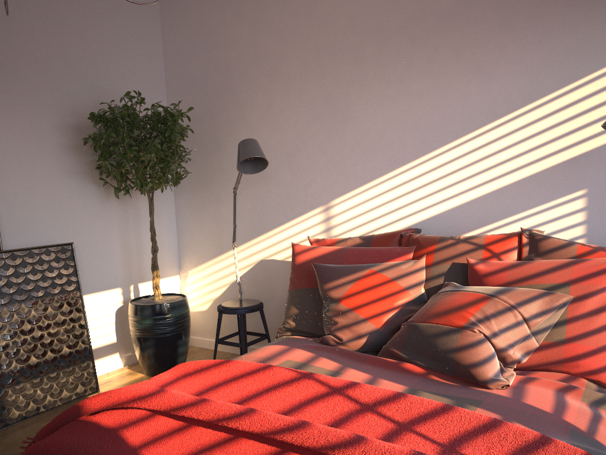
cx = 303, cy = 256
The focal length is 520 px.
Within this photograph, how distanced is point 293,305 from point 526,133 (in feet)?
5.19

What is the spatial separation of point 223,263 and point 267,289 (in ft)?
1.52

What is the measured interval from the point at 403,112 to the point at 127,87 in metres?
2.15

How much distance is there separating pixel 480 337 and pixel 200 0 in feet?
10.9

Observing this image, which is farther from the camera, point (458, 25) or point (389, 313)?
point (458, 25)

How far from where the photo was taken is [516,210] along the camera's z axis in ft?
9.60

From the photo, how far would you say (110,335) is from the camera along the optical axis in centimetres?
395

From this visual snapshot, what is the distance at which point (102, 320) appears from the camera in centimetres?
389

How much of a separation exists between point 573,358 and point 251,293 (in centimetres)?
250

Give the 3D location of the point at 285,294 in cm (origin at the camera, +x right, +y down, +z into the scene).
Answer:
(-13, 28, 390)

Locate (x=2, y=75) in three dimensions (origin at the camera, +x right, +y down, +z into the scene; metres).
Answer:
(-1.86, -1.12, 3.24)

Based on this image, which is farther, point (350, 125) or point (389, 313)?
point (350, 125)

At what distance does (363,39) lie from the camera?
3.30m

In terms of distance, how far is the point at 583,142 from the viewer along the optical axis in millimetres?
2702

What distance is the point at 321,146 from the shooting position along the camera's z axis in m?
3.57

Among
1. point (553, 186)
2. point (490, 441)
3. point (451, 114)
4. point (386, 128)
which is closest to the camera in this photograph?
point (490, 441)

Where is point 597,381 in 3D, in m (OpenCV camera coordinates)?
(1.15, 0.49, 2.05)

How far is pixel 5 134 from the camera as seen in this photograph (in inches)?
129

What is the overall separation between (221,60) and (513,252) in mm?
2566

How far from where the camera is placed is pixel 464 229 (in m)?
3.10

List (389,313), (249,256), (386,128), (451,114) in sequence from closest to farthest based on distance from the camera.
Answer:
(389,313)
(451,114)
(386,128)
(249,256)

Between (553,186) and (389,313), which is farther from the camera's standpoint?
(553,186)

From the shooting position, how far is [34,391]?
10.5 feet
